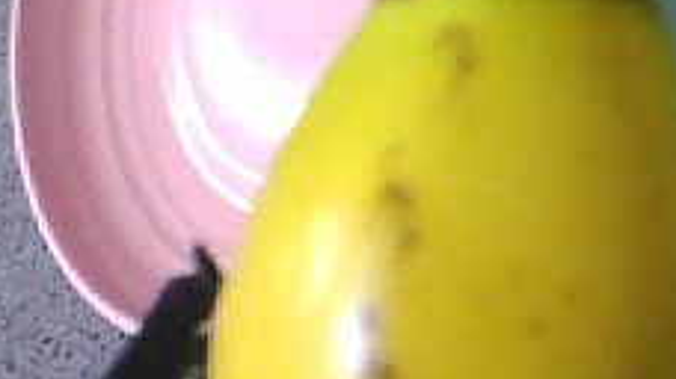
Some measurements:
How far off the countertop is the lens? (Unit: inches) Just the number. 8.7
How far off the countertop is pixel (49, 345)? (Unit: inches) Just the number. 0.0
